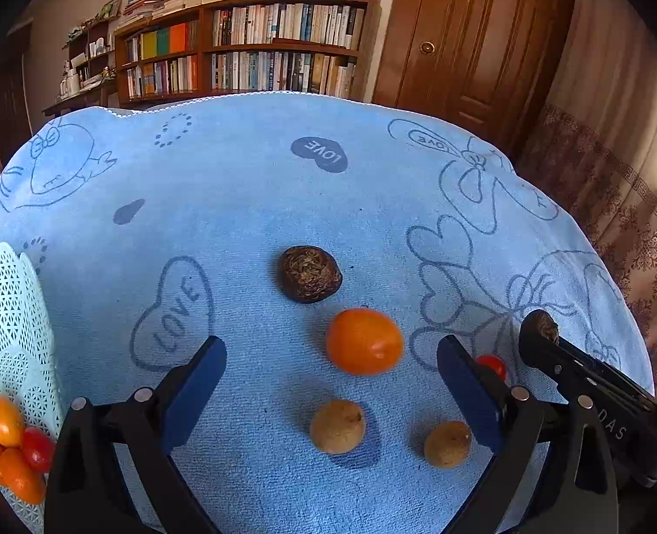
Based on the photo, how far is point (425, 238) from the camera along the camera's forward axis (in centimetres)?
22.1

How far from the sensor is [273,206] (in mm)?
217

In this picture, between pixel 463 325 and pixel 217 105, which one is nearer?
pixel 463 325

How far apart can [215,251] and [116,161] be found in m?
0.237

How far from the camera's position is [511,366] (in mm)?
153

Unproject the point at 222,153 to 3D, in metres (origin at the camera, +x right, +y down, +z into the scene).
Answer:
(-0.119, -0.127, 0.263)

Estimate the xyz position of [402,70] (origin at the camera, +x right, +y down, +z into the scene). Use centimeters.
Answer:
(35.7, -95.2, 99.5)

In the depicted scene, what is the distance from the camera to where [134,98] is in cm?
113.4

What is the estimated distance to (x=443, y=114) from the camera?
1085 millimetres

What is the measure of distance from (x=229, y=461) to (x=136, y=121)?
0.442 m

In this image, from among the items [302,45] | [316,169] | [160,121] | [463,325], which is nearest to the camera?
[463,325]

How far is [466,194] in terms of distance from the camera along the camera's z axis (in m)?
0.282

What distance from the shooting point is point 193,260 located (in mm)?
171

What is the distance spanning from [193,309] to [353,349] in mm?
101

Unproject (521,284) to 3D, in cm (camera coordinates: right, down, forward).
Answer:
(18.7, 1.7, 20.8)

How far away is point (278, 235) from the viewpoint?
0.647 ft

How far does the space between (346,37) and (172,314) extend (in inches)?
48.07

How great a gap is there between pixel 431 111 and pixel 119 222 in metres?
1.371

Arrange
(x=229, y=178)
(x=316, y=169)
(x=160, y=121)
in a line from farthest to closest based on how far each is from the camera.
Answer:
(x=160, y=121) > (x=316, y=169) > (x=229, y=178)

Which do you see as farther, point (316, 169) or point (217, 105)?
point (217, 105)

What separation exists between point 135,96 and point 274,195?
6.257 ft

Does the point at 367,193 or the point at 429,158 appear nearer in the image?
the point at 367,193

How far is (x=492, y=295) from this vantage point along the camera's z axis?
0.193m
